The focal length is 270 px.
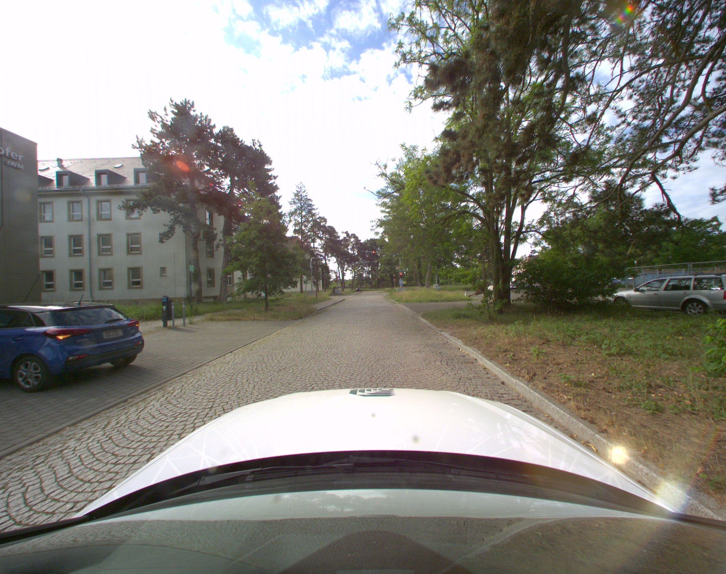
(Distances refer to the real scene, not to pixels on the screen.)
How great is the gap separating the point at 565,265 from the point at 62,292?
139 feet

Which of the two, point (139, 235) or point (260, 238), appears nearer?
point (260, 238)

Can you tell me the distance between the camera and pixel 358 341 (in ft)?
24.7

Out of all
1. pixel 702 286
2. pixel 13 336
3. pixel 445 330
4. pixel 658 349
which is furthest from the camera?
pixel 702 286

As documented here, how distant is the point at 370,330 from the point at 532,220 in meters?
9.54

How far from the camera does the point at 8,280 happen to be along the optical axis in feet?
46.1

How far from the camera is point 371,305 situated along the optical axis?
824 inches

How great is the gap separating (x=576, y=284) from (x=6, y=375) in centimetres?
1639

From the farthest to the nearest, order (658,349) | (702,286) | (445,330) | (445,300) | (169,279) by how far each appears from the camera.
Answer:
(169,279) → (445,300) → (702,286) → (445,330) → (658,349)

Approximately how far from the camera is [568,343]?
206 inches

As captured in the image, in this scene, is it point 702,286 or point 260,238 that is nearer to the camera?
point 702,286

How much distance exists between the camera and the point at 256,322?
1360cm

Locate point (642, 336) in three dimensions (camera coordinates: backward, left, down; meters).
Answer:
(-4.70, -4.75, 0.87)

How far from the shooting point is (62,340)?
15.6 feet

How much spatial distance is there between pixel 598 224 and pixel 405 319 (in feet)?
24.9

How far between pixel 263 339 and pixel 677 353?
9489 millimetres

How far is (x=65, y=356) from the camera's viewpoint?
4745 mm

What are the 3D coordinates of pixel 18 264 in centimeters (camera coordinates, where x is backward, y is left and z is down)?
(-1447, 1865, -107)

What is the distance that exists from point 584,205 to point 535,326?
5.06 metres

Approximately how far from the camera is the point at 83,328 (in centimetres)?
510

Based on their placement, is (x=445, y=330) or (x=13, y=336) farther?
(x=445, y=330)

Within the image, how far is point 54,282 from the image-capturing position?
90.3 feet

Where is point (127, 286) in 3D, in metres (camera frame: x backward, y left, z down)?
(-27.46, 24.27, 0.07)
